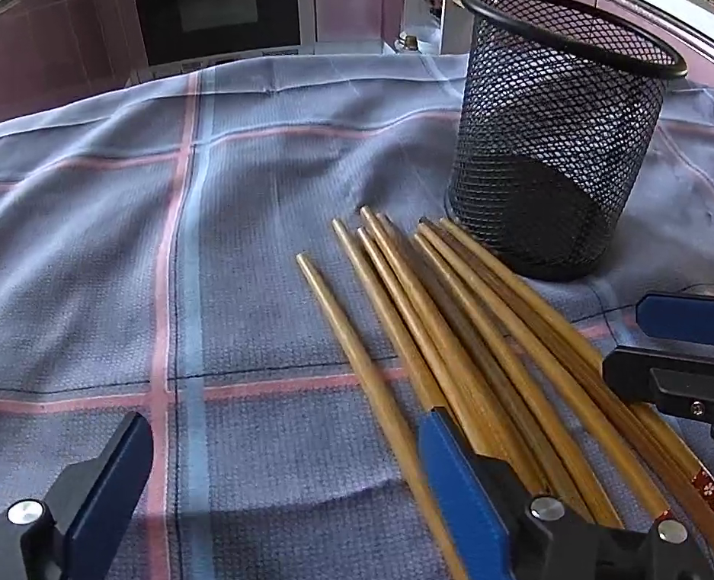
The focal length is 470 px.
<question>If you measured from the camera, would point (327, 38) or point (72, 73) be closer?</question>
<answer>point (72, 73)</answer>
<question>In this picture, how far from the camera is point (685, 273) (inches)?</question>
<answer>7.5</answer>
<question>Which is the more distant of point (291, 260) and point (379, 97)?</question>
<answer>point (379, 97)</answer>
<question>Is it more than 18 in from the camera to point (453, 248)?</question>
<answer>No</answer>
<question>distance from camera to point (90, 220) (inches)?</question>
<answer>7.5</answer>
